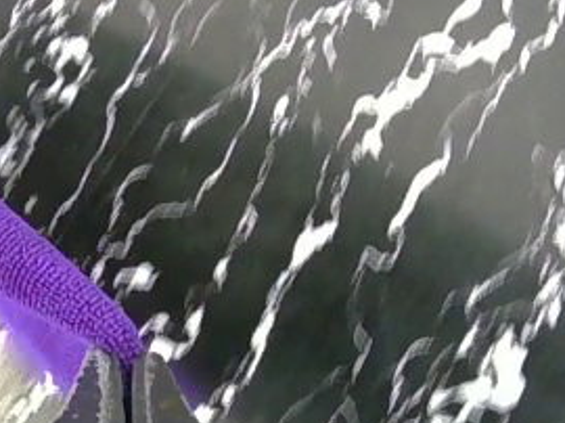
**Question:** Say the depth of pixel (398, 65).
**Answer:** Looking through the camera, pixel (398, 65) is about 510 mm away.

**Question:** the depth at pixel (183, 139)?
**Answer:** The depth of pixel (183, 139) is 497 mm.

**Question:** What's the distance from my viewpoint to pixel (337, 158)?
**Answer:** Looking through the camera, pixel (337, 158) is about 495 mm away.

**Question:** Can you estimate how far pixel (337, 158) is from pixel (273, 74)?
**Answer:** Taking depth into account, pixel (273, 74) and pixel (337, 158) are 65 mm apart.

